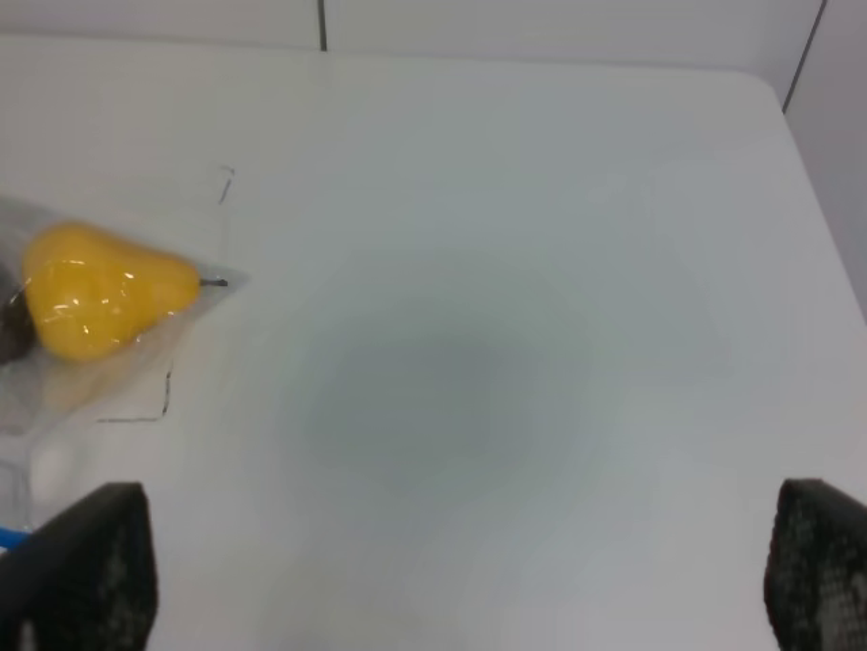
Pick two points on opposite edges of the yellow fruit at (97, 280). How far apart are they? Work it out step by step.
True span ≈ 7.4 cm
Edges: (33, 315), (155, 250)
Span in pixels = √((155 − 33)² + (315 − 250)²) = 138 px
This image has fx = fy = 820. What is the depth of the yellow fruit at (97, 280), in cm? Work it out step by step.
Depth = focal length × true span ÷ span in pixels = 820 × 7.4 ÷ 138 = 44.0 cm
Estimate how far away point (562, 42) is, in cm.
66.5
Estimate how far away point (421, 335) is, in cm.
48.9
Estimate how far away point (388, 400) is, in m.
0.458
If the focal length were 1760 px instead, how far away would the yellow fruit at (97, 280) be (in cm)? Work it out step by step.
Depth = focal length × true span ÷ span in pixels = 1760 × 7.4 ÷ 138 = 94.4 cm
